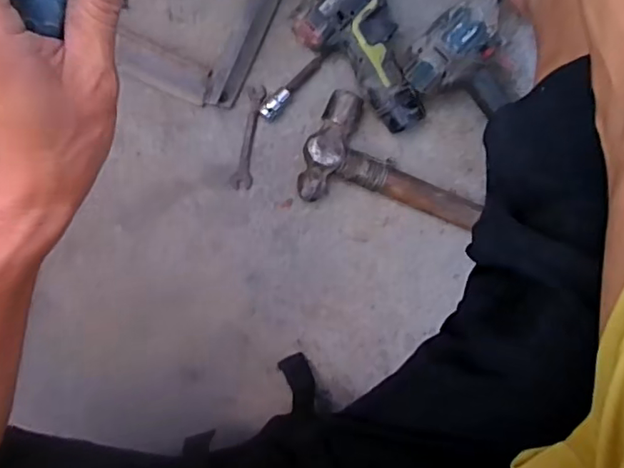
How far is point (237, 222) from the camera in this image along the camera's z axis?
0.622 metres

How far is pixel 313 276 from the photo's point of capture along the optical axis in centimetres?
63.3

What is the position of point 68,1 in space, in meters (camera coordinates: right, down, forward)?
(-0.111, -0.106, 0.247)

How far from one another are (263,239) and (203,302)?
100 millimetres

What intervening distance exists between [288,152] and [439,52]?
0.195m

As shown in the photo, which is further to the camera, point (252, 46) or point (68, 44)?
point (252, 46)

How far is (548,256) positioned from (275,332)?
1.287 ft

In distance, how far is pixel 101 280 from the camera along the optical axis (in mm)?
617

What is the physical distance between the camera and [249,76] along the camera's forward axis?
0.609 meters

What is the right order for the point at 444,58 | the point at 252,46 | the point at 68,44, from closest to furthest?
the point at 68,44, the point at 444,58, the point at 252,46

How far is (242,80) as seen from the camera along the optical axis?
609 millimetres

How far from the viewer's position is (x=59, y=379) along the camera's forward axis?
24.16 inches

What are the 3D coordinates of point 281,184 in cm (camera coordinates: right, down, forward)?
(-3.5, -5.7, 62.1)

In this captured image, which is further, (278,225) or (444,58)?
(278,225)

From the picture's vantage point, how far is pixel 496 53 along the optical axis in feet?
1.858

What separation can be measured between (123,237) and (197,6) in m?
0.272

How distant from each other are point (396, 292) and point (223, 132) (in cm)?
27.3

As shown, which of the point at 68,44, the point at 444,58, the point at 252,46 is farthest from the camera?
the point at 252,46

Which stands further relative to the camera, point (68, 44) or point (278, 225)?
point (278, 225)

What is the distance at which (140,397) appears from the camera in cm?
61.9

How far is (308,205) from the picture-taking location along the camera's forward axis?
62.5 centimetres

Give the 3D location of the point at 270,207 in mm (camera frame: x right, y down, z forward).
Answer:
(-48, -30, 622)

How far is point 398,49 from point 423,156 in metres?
0.122
